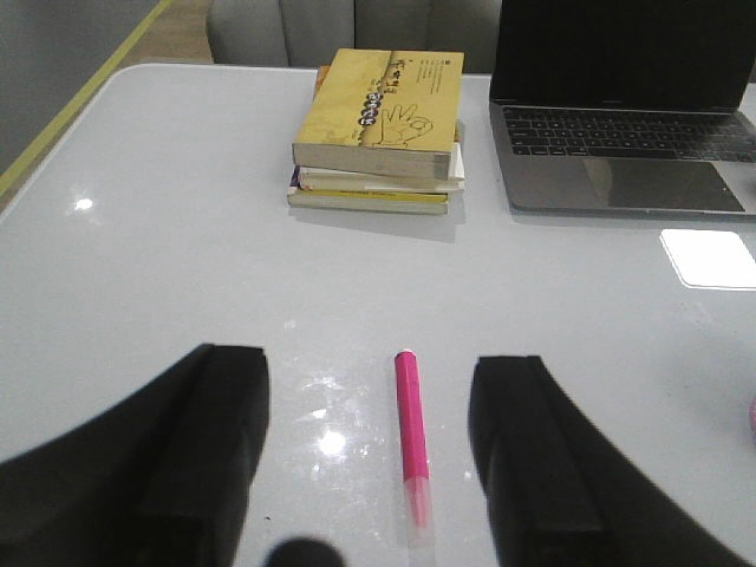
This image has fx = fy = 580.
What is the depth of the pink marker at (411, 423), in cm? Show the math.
Physical span ≈ 12.3 cm
Opposite edges: (406, 350), (421, 542)
Apparent span = √((421 - 406)² + (542 - 350)²) = 193 px
Depth = focal length × physical span / apparent span = 580 × 12.3 / 193 = 37.0 cm
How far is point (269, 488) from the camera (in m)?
0.35
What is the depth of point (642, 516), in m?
0.07
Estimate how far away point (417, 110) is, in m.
0.57
